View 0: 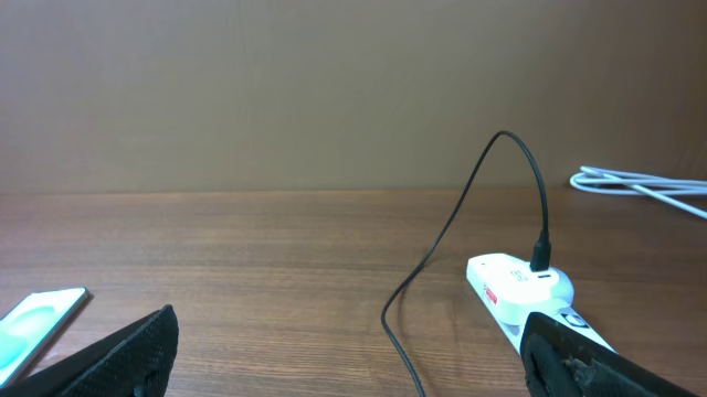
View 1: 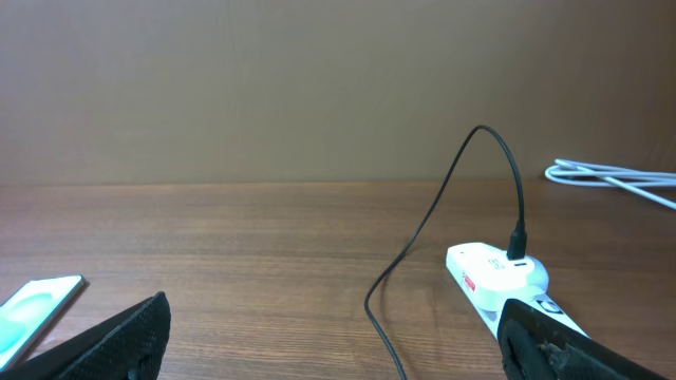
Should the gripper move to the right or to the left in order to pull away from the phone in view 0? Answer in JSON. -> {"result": "right"}
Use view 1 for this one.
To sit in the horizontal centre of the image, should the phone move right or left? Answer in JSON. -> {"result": "right"}
